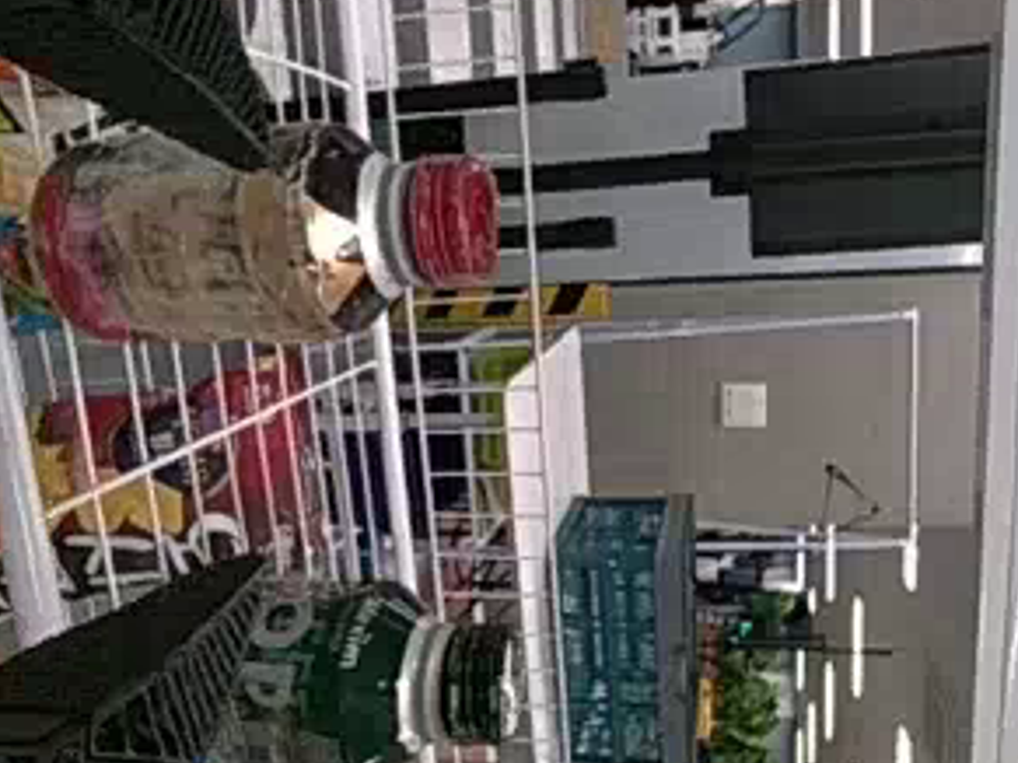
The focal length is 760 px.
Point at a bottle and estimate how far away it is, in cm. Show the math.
Position in the image: (190, 250)
Edges: (33, 234), (495, 234)
Size in the image = 495 - 33 = 462 px
Real size: about 13.2 cm
Depth = focal length * real size / size in the image = 760 * 13.2 / 462 = 21.7 cm
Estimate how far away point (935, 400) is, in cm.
199.8
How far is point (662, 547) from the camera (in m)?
1.307
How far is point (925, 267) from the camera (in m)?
1.971
